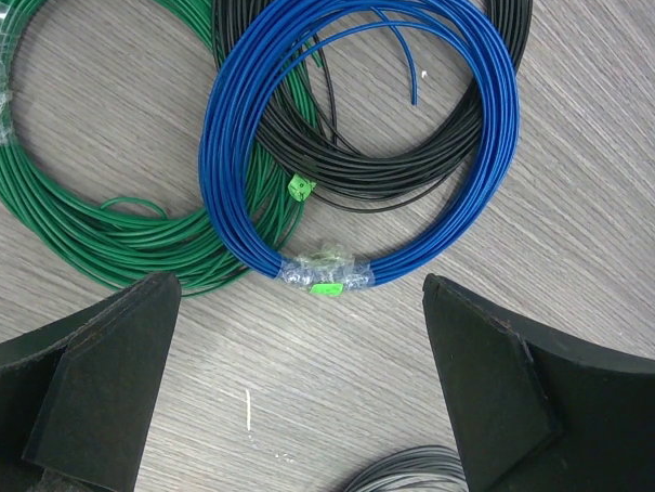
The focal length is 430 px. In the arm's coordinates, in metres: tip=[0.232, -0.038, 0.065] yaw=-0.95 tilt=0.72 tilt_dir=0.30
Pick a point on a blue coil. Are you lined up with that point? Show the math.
Blue coil: at (276, 42)
Spot straight below the gripper: (278, 259)
Error right in the image ~ -0.001 m
Error up in the image ~ 0.087 m
Image right, in the arm's axes = (cos(yaw), sin(yaw)) = (cos(-0.95), sin(-0.95)) = (0.582, -0.813)
Image up, in the arm's axes = (-sin(yaw), cos(yaw)) = (0.813, 0.582)
Move = error right * image right + error up * image up = -0.001 * (0.582, -0.813) + 0.087 * (0.813, 0.582) = (0.070, 0.051) m
Goal = tip + move = (0.232, -0.038) + (0.070, 0.051) = (0.302, 0.013) m
Distance to move = sqrt(0.070**2 + 0.051**2) = 0.087 m
Lined up (within 0.02 m)? 0.087 >= 0.02, so no
